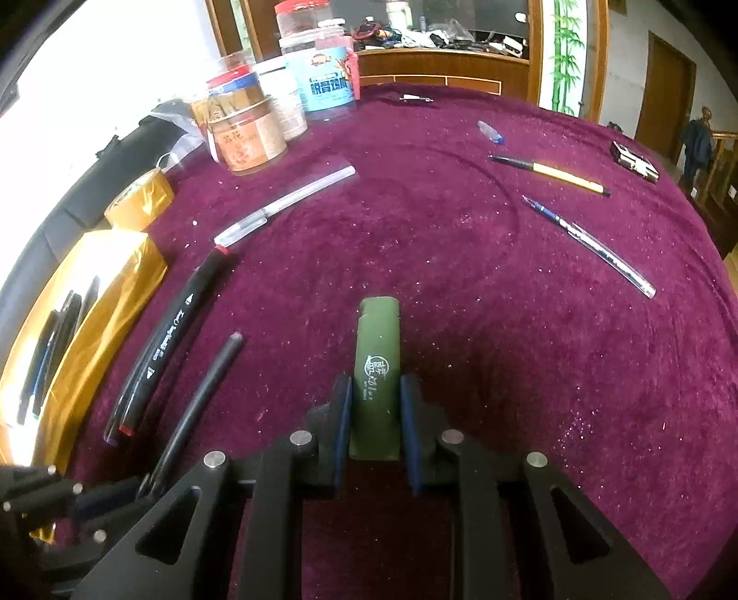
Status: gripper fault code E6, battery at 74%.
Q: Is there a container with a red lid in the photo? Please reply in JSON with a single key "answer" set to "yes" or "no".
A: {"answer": "yes"}
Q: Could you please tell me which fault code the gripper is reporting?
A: E6
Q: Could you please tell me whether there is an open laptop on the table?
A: No, there isn't.
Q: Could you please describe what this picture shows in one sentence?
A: A black gripper holds a small green object with white markings above a table covered in a purple cloth, with several pens scattered around it.
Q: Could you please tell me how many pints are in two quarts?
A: Four pints
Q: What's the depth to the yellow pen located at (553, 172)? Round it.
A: 22 centimetres.
